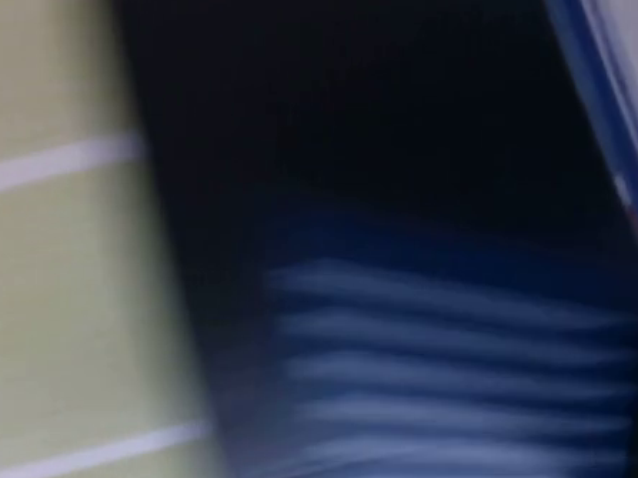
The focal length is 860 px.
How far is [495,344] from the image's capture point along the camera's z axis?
4.88 inches

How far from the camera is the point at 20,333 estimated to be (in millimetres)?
130

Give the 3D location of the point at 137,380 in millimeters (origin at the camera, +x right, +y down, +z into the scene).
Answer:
(-27, 21, 130)

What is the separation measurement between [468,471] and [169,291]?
52 millimetres

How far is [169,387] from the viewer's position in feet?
0.425

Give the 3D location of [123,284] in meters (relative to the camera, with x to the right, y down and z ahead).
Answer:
(-0.028, 0.007, 0.127)

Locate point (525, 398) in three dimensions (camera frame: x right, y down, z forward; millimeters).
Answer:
(30, 24, 125)

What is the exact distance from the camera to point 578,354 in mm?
124

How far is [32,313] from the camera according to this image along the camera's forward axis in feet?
0.424

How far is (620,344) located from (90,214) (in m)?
0.078

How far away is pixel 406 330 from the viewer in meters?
0.124

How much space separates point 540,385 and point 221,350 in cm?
4.7

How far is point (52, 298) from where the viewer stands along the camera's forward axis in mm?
128

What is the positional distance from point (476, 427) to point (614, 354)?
0.023 m

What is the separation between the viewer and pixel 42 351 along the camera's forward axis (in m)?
0.130

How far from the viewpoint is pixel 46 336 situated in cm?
13.0

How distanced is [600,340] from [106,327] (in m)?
0.072

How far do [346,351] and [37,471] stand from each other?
51 mm
